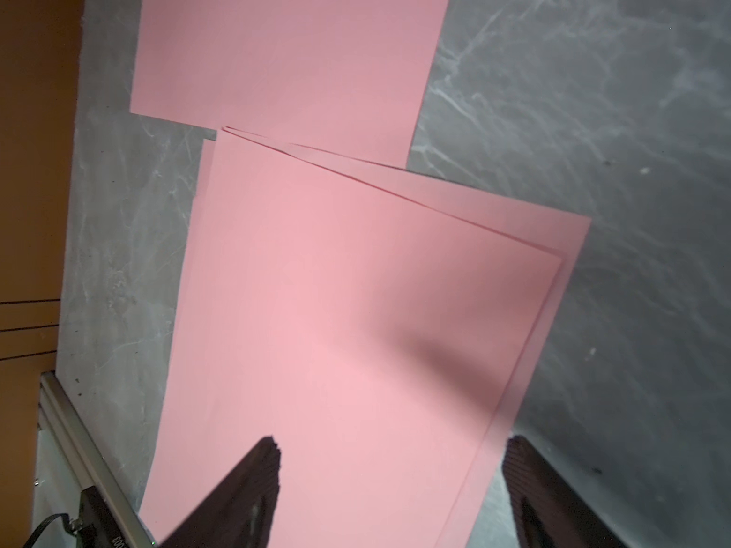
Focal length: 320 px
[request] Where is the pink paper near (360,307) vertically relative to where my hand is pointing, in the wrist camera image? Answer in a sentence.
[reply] Nudge it 0.010 m up.
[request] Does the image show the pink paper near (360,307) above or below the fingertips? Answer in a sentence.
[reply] In the image, the pink paper near (360,307) is above the fingertips.
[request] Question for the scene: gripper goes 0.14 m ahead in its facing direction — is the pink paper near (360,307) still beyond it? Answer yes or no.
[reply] No.
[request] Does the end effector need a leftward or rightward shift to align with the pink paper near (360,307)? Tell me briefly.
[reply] Easy: left.
